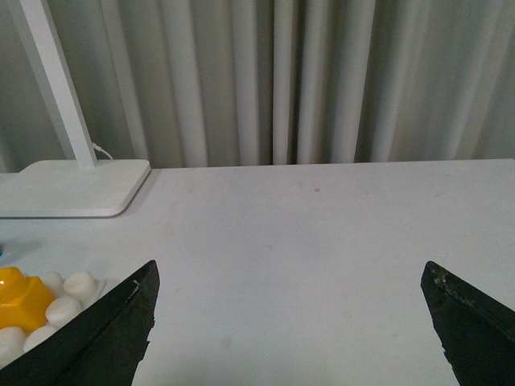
Operator: To aim the TCP right at the yellow block, is that up or down in the image?
Robot: To line up on the yellow block, the camera view shows the gripper should go down.
Operator: Estimate the left/right move needed to align the gripper with the yellow block.
Robot: The horizontal offset in the image from the tool tip to the yellow block is 0.197m to the left.
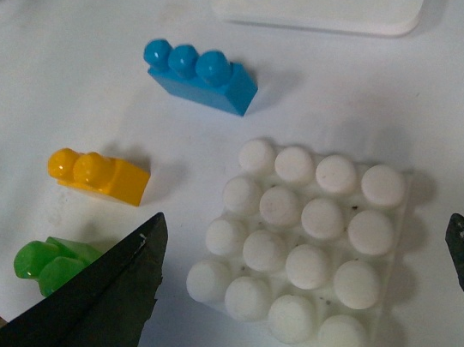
Operator: Estimate the left/right move needed to align the gripper with the block at x=205, y=79.
Robot: The horizontal offset in the image from the tool tip to the block at x=205, y=79 is 0.061m to the left.
